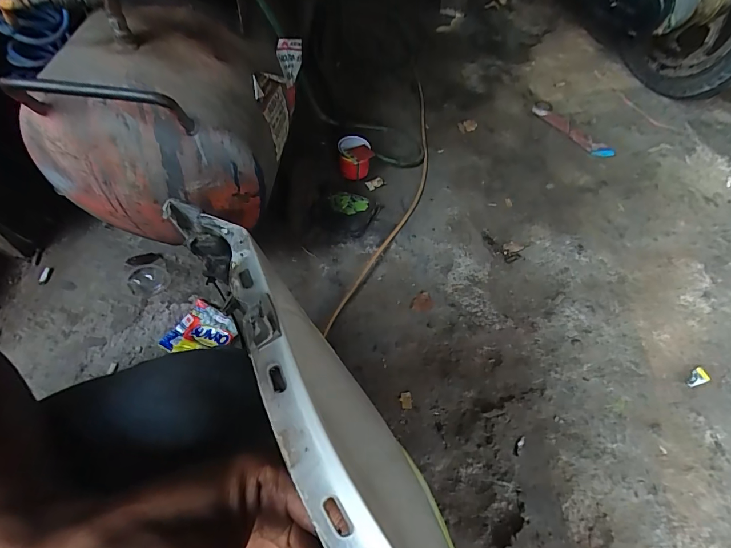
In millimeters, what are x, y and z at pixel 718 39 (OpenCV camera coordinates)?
(847, -563, 936)

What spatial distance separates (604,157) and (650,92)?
0.312 m

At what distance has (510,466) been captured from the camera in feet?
1.877

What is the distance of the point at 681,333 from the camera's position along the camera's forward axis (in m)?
0.727

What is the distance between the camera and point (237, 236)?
20.4 centimetres

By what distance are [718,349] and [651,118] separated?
27.03 inches

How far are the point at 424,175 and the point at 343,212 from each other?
0.235 meters

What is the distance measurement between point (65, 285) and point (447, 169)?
2.701 feet

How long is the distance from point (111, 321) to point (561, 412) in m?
0.770

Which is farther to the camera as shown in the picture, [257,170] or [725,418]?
[725,418]

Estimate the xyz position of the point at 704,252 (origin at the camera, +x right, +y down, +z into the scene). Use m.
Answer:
(0.714, -0.046, 0.822)

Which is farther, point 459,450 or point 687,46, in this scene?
point 687,46

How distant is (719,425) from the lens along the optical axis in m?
0.622

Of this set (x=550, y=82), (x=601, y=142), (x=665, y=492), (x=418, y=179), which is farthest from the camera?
(x=550, y=82)

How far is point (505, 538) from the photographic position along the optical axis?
1.731 feet

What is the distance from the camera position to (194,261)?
0.752 meters

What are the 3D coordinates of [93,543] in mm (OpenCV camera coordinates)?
(-96, 96, 138)

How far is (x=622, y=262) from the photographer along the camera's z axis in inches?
31.91

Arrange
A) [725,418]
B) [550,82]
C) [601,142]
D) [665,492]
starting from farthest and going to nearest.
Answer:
1. [550,82]
2. [601,142]
3. [725,418]
4. [665,492]

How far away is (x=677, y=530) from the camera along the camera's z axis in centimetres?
54.2

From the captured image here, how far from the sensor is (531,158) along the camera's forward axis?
38.78 inches

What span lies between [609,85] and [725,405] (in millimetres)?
933

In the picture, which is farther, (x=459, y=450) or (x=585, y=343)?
(x=585, y=343)
